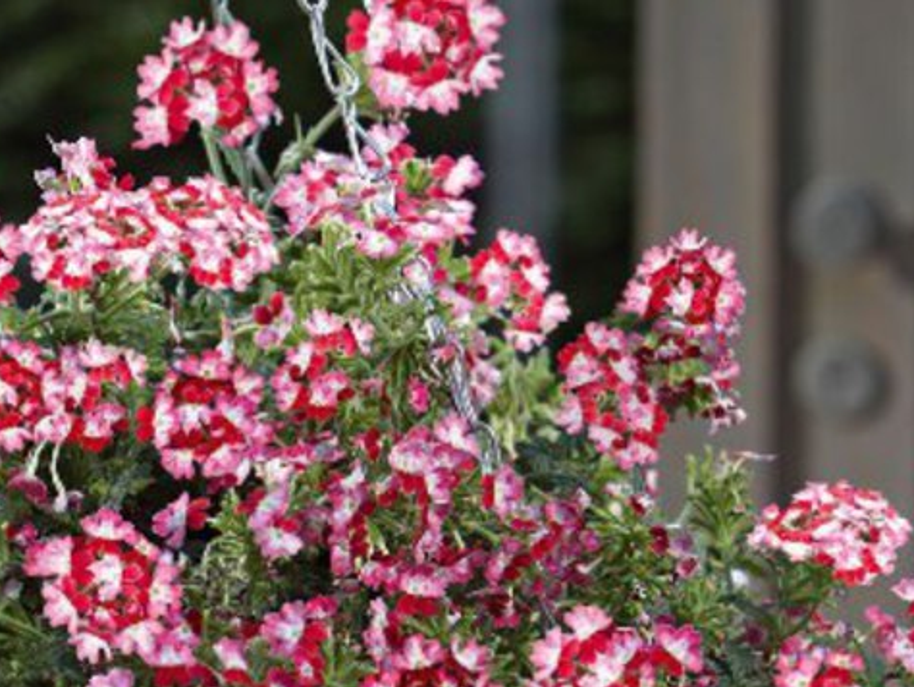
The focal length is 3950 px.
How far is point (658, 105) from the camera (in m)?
3.03
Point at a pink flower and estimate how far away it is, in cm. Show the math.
Position in the image: (361, 197)
Opposite edges: (274, 195), (471, 201)
Span in pixels = √((471 − 274)² + (201 − 195)²) = 197 px
Actual span ≈ 7.2 cm
Distance from the camera = focal length × actual span ÷ span in pixels = 3950 × 7.2 ÷ 197 = 144.4 cm
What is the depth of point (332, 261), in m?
1.39
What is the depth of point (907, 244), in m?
3.01
